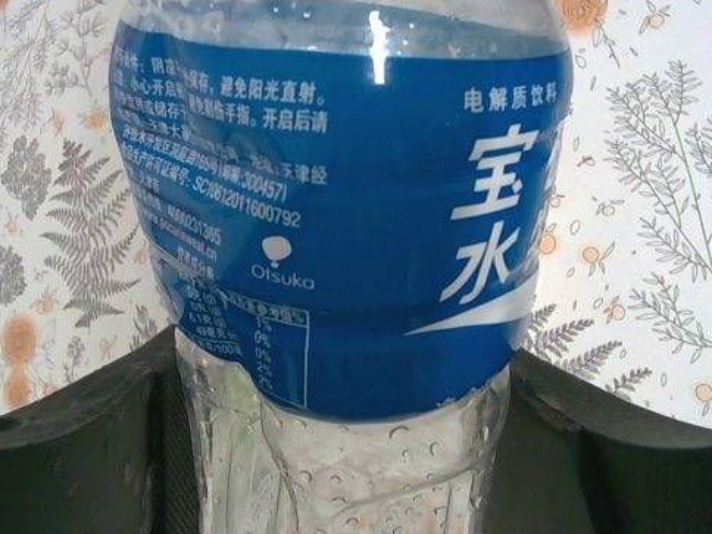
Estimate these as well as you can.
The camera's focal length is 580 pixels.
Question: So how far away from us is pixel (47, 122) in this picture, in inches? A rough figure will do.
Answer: Around 19 in

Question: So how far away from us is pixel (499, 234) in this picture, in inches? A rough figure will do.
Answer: Around 3 in

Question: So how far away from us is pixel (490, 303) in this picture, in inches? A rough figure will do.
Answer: Around 3 in

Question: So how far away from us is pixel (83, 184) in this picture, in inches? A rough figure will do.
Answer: Around 18 in

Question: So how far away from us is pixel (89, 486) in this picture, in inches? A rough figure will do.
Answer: Around 3 in

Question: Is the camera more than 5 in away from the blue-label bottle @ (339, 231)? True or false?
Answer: False

